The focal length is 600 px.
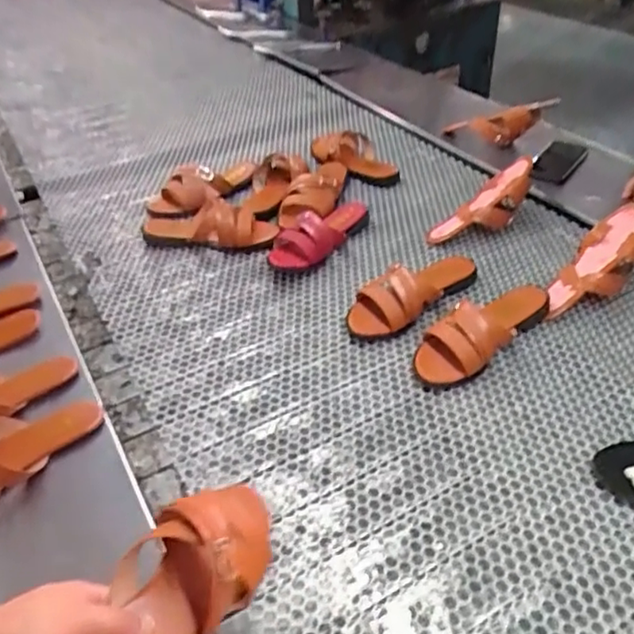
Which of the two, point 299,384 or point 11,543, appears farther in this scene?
point 299,384

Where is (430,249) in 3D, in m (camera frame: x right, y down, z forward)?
(0.197, -0.118, 1.048)

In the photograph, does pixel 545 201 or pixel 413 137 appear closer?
pixel 545 201

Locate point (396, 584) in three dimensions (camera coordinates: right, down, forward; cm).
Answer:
(8.0, 26.7, 60.3)

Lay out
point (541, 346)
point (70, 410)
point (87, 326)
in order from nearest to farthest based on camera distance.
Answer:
point (70, 410)
point (541, 346)
point (87, 326)

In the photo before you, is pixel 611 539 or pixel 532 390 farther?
pixel 532 390

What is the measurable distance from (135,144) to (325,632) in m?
1.24

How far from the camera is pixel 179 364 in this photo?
852 mm

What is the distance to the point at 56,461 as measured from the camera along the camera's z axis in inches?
28.13

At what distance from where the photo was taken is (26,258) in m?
1.04

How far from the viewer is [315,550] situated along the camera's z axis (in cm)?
63.2

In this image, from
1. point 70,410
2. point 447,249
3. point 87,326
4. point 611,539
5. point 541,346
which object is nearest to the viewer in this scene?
point 611,539

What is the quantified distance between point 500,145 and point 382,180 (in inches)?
11.02

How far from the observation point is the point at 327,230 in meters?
1.06

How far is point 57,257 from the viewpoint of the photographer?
1.07 m

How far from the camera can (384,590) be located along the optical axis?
59.8 cm

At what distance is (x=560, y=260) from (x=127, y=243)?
76.3cm

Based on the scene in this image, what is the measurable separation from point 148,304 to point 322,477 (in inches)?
16.97

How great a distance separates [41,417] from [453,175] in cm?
91.0

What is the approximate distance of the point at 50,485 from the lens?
2.291 ft

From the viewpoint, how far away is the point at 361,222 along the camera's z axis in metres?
1.09

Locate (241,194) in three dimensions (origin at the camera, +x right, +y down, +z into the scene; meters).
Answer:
(-0.157, -0.254, 1.248)

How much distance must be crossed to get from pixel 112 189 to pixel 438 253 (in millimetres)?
735
